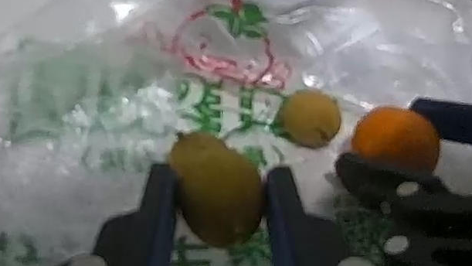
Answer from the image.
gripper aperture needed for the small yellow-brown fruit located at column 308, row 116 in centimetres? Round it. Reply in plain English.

The small yellow-brown fruit located at column 308, row 116: about 3 cm.

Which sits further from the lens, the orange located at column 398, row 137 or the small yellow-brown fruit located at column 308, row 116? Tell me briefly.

Looks like the small yellow-brown fruit.

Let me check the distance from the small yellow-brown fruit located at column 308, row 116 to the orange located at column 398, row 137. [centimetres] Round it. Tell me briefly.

Around 4 cm.

